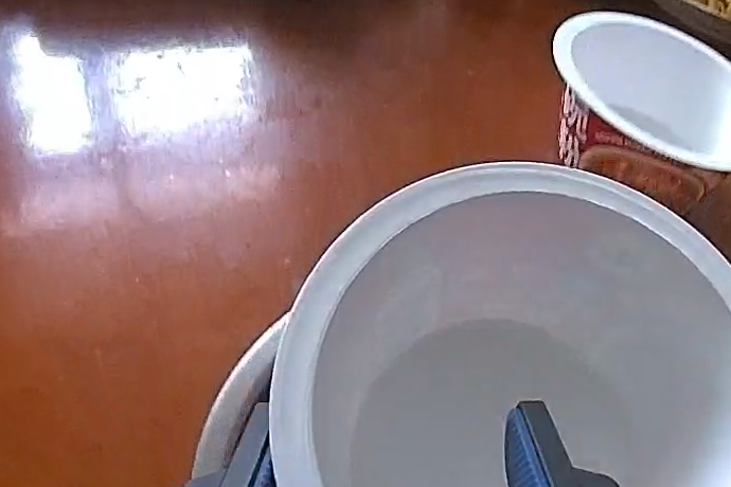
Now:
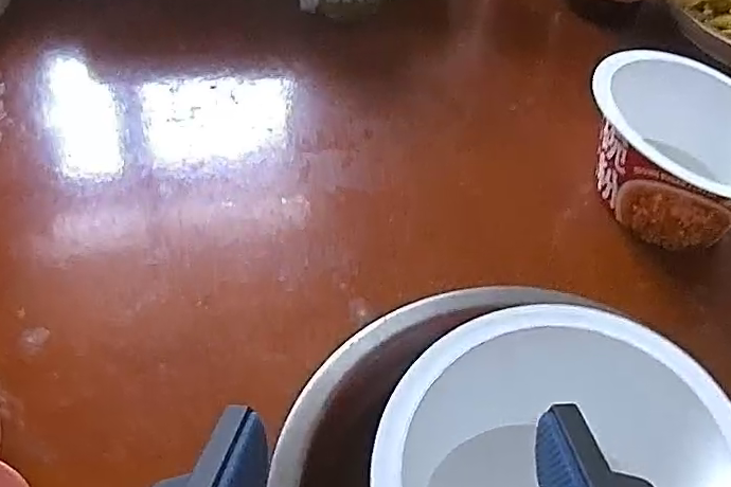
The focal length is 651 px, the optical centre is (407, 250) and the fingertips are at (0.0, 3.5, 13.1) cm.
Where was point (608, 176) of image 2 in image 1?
[569, 143]
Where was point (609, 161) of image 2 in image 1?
[570, 127]
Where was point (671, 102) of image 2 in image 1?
[637, 66]
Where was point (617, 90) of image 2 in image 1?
[578, 54]
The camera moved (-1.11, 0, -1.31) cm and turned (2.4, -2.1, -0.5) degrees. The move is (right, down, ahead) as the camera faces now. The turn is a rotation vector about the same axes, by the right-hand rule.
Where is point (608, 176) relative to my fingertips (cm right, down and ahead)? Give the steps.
Match in image 1: (569, 143)
Lens distortion: too large to triangulate
Depth ~ 29.0 cm
Right of the camera ~ 9.3 cm
Down from the camera ~ -3.4 cm
Offset = (right, down, depth) - fingertips = (9.3, -3.4, 29.0) - (0.0, 3.5, 13.1) = (9.3, -6.9, 15.9) cm
Would closing now pinch that exact spot? no
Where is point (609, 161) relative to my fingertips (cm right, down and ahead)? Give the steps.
Match in image 1: (570, 127)
Lens distortion: too large to triangulate
Depth ~ 28.6 cm
Right of the camera ~ 9.2 cm
Down from the camera ~ -4.1 cm
Offset = (right, down, depth) - fingertips = (9.2, -4.1, 28.6) - (0.0, 3.5, 13.1) = (9.2, -7.6, 15.5) cm
Would closing now pinch that exact spot? no
